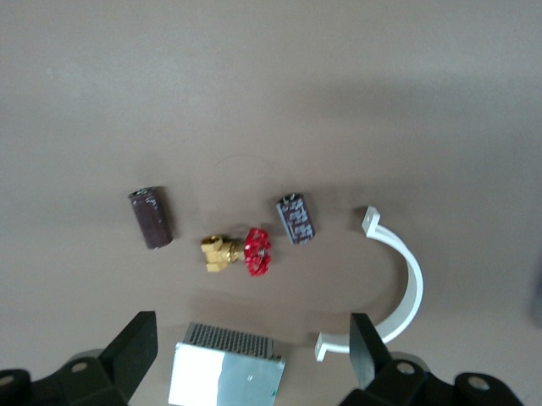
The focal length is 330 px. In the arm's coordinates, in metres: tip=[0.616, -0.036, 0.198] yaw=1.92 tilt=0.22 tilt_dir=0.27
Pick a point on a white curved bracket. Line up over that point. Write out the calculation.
White curved bracket: at (335, 342)
Going straight down, the gripper lands at: (267, 207)
Gap right in the image ≈ 0.080 m
Gap up in the image ≈ -0.171 m
Image right, in the arm's axes = (cos(yaw), sin(yaw)) = (cos(1.92), sin(1.92)) = (-0.342, 0.940)
Image up, in the arm's axes = (-sin(yaw), cos(yaw)) = (-0.940, -0.342)
Move = gap right × image right + gap up × image up = 0.080 × (-0.342, 0.940) + (-0.171) × (-0.940, -0.342) = (0.133, 0.134) m
Target = tip + move = (0.616, -0.036) + (0.133, 0.134) = (0.749, 0.098) m
Length of the move = √(0.133² + 0.134²) = 0.189 m
Lined up before moving (within 0.02 m)? 0.189 ≥ 0.02, so no
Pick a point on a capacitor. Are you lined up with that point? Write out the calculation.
Capacitor: at (290, 206)
Going straight down, the gripper lands at: (267, 207)
Gap right in the image ≈ 0.025 m
Gap up in the image ≈ 0.009 m
Image right, in the arm's axes = (cos(yaw), sin(yaw)) = (cos(1.92), sin(1.92)) = (-0.342, 0.940)
Image up, in the arm's axes = (-sin(yaw), cos(yaw)) = (-0.940, -0.342)
Move = gap right × image right + gap up × image up = 0.025 × (-0.342, 0.940) + 0.009 × (-0.940, -0.342) = (-0.017, 0.020) m
Target = tip + move = (0.616, -0.036) + (-0.017, 0.020) = (0.599, -0.016) m
Length of the move = √((-0.017)² + 0.020²) = 0.026 m
Lined up (within 0.02 m)? 0.026 ≥ 0.02, so no
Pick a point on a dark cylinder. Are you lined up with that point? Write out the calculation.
Dark cylinder: at (147, 207)
Going straight down, the gripper lands at: (267, 207)
Gap right in the image ≈ -0.123 m
Gap up in the image ≈ 0.008 m
Image right, in the arm's axes = (cos(yaw), sin(yaw)) = (cos(1.92), sin(1.92)) = (-0.342, 0.940)
Image up, in the arm's axes = (-sin(yaw), cos(yaw)) = (-0.940, -0.342)
Move = gap right × image right + gap up × image up = -0.123 × (-0.342, 0.940) + 0.008 × (-0.940, -0.342) = (0.035, -0.118) m
Target = tip + move = (0.616, -0.036) + (0.035, -0.118) = (0.651, -0.154) m
Length of the move = √(0.035² + (-0.118)²) = 0.123 m
Lined up (within 0.02 m)? 0.123 ≥ 0.02, so no
